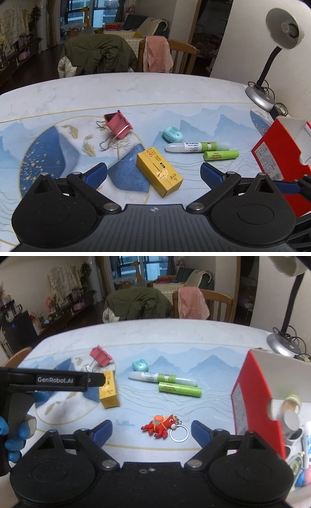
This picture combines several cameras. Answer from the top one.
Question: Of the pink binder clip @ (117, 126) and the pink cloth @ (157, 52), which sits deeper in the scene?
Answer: pink cloth

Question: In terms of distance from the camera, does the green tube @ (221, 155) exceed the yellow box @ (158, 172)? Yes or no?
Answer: Yes

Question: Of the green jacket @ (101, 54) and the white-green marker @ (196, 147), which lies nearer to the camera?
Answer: white-green marker

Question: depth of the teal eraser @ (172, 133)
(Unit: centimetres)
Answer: 26.7

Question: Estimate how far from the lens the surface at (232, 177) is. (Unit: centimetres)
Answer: 8.6

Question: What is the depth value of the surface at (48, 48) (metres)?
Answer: 2.998

